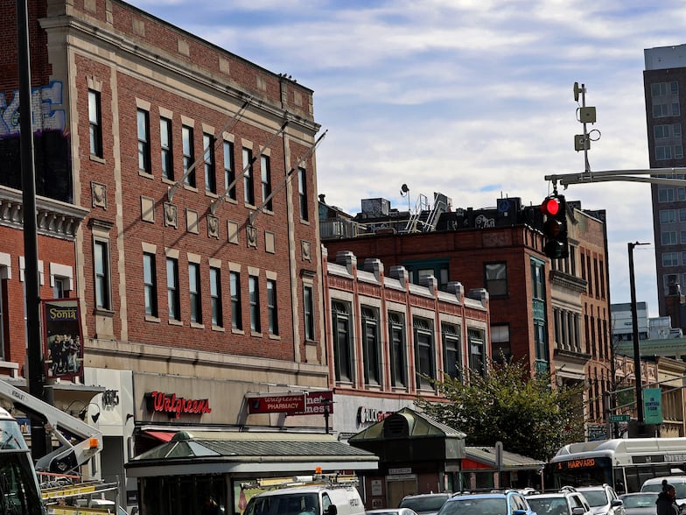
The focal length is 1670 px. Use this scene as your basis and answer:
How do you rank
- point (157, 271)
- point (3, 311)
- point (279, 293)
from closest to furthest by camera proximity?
1. point (3, 311)
2. point (157, 271)
3. point (279, 293)

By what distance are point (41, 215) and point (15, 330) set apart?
2.84m

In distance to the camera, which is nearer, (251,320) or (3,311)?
(3,311)

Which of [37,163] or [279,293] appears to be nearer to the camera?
[37,163]

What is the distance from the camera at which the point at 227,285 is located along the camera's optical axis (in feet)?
162

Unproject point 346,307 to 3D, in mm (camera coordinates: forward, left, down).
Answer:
(60082, -107, 1807)

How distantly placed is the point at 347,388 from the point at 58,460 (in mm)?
33377

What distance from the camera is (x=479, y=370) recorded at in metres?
73.7

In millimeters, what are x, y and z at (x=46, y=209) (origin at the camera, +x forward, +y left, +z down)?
(39293, 7020, -1130)

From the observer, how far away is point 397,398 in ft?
211

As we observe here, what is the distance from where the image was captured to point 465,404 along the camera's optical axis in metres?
63.2

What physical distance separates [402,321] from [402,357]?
55.2 inches

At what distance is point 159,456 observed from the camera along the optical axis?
39397 mm

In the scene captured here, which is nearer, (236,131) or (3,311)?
(3,311)

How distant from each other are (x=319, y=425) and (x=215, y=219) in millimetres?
9816

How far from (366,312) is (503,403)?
6146 millimetres

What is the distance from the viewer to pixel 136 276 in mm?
43837

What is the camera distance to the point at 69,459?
26.5 m

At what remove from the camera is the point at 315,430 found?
55.0 metres

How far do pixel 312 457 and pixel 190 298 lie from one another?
5694 millimetres

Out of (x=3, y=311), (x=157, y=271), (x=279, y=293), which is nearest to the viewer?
(x=3, y=311)

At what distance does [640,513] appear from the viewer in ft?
157

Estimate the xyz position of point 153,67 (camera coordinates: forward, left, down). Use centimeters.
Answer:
(4524, 516, -516)
